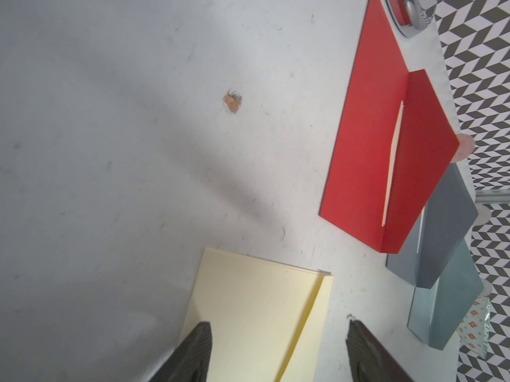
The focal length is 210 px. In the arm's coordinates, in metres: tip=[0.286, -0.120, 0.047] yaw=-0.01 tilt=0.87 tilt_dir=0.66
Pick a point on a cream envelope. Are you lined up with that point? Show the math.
Cream envelope: at (260, 300)
Spot straight below the gripper: (233, 304)
Error right in the image ≈ 0.019 m
Error up in the image ≈ -0.003 m
Image right, in the arm's axes = (cos(yaw), sin(yaw)) = (cos(-0.01), sin(-0.01)) = (1.000, -0.010)
Image up, in the arm's axes = (-sin(yaw), cos(yaw)) = (0.010, 1.000)
Move = error right · image right + error up · image up = 0.019 · (1.000, -0.010) + (-0.003) · (0.010, 1.000) = (0.019, -0.003) m
Goal = tip + move = (0.286, -0.120) + (0.019, -0.003) = (0.305, -0.123) m
Length of the move = √(0.019² + (-0.003)²) = 0.019 m
Lined up (within 0.02 m)? 0.019 < 0.02, so yes
